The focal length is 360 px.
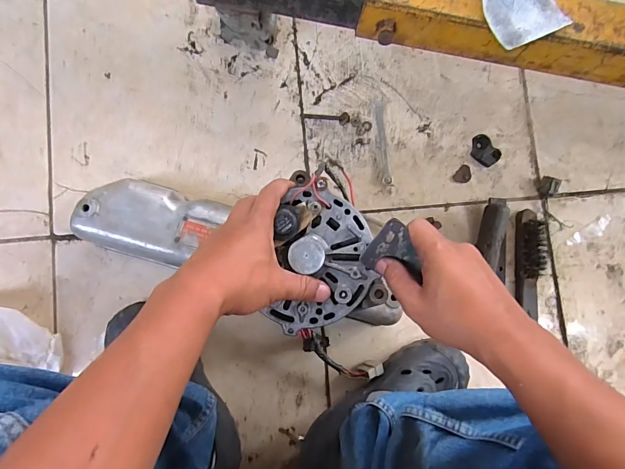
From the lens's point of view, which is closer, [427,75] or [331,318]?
[331,318]

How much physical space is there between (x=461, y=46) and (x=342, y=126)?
20.7cm

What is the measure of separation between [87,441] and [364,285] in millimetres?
241

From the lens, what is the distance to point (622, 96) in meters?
0.634

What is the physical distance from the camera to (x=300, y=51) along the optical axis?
0.615 meters

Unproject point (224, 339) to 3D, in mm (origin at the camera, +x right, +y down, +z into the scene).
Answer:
(-139, 166, 574)

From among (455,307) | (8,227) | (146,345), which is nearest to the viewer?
(146,345)

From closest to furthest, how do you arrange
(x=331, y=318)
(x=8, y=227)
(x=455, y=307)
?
1. (x=455, y=307)
2. (x=331, y=318)
3. (x=8, y=227)

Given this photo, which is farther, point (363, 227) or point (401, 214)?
point (401, 214)

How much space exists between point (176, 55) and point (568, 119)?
0.686 meters

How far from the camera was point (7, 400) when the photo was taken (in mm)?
226

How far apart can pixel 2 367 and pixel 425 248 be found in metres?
0.344

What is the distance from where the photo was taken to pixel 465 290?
26.7 centimetres

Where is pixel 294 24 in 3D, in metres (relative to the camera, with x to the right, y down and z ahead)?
(-0.031, -0.359, 0.619)

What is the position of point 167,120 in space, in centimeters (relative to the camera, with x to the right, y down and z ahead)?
(-23.6, -18.7, 59.5)

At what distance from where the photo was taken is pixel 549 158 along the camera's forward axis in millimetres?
634

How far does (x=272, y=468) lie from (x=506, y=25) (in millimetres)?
708

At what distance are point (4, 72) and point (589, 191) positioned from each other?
39.30 inches

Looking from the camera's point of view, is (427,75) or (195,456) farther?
(427,75)

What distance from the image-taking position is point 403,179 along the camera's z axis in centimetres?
61.3

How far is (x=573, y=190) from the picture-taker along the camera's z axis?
627 millimetres

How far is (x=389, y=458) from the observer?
39.7 centimetres

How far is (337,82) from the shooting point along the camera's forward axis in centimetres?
61.6
